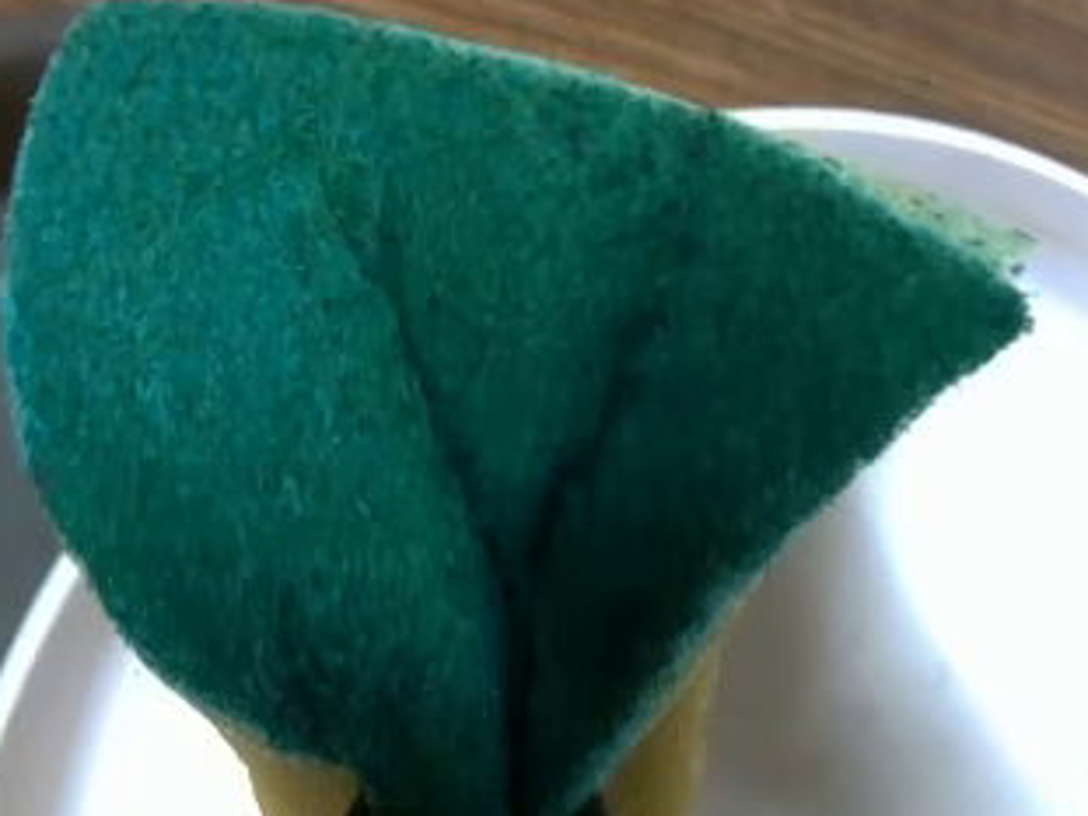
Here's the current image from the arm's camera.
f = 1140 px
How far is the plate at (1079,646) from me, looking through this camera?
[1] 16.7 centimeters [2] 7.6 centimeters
[1]
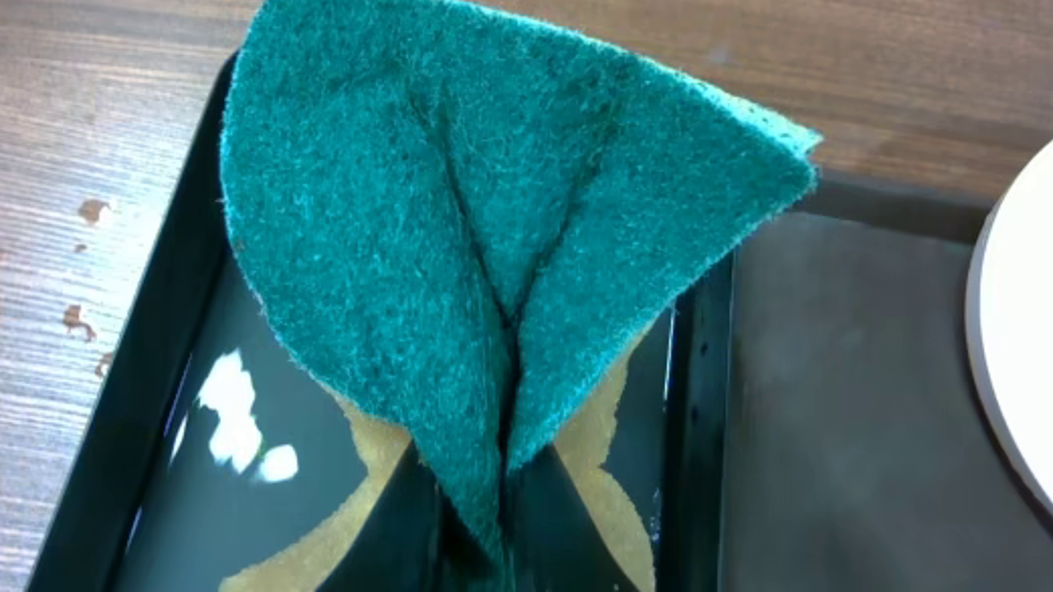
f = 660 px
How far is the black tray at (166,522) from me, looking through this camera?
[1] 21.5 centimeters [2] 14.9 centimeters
[1]
